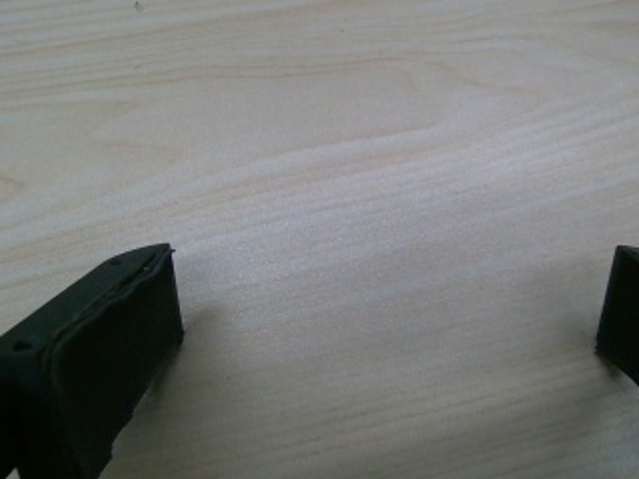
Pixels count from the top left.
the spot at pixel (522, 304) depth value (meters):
0.099
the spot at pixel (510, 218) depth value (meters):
0.109
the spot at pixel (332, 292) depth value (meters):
0.103
